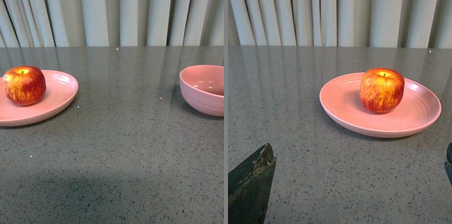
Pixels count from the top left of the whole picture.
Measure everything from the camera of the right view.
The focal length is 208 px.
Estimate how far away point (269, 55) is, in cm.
61.8
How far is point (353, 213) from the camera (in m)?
0.191
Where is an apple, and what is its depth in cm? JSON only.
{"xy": [382, 89], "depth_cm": 29.7}
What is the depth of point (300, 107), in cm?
35.9
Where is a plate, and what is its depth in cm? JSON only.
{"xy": [415, 117], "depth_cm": 32.4}
